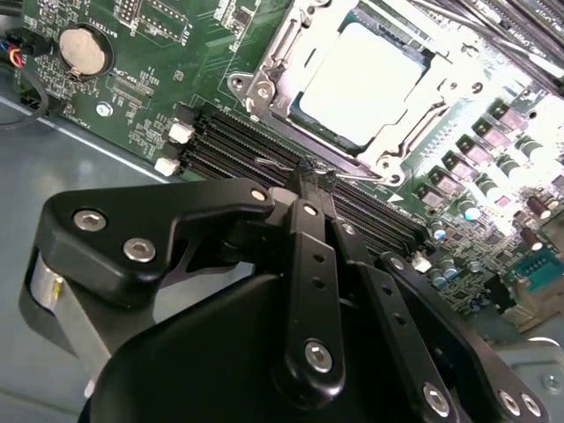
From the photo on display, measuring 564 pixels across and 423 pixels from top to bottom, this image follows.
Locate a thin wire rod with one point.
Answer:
(272,162)

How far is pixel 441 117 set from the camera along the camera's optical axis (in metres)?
0.161

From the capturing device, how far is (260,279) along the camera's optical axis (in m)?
0.086

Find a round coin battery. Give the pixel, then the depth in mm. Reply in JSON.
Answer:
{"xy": [85, 50], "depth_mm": 153}

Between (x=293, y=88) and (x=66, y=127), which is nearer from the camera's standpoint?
(x=293, y=88)

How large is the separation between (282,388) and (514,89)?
0.166m

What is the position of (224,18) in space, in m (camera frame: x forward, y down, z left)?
(0.148, -0.082, 0.024)

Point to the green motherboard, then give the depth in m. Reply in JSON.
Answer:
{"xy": [176, 34], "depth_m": 0.153}

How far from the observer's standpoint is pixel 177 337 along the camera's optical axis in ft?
0.204

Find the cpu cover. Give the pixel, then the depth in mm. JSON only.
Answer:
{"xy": [307, 41], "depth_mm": 145}

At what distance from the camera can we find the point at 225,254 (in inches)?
4.24

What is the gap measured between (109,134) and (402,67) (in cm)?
14.7

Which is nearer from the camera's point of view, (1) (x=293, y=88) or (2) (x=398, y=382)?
(2) (x=398, y=382)

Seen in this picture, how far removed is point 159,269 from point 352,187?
13.7cm

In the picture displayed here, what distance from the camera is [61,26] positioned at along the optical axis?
15.5 centimetres

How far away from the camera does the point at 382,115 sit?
0.160 m

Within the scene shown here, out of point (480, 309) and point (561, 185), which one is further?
point (480, 309)

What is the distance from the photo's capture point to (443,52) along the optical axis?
147 millimetres

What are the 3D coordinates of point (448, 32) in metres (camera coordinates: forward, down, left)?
(0.143, -0.074, -0.069)

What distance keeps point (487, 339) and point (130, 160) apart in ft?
0.777

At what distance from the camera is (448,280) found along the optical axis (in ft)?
0.734
